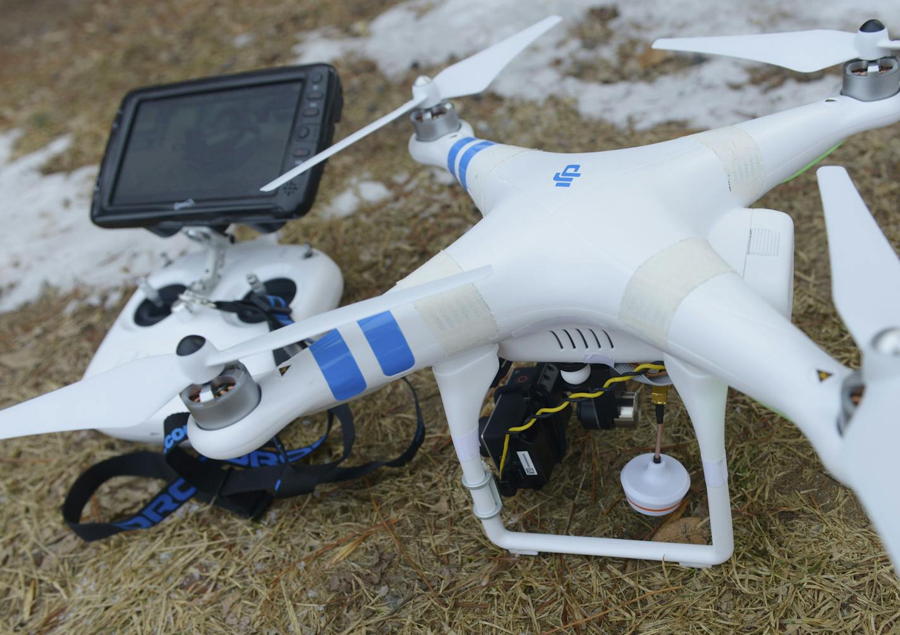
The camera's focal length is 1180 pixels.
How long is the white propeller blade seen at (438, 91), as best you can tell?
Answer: Approx. 0.220 meters
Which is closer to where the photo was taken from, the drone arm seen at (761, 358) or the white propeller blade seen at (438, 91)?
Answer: The drone arm
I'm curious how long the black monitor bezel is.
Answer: Approx. 0.189 meters
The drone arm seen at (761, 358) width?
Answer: Approx. 0.040 meters
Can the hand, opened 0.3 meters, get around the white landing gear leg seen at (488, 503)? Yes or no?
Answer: Yes
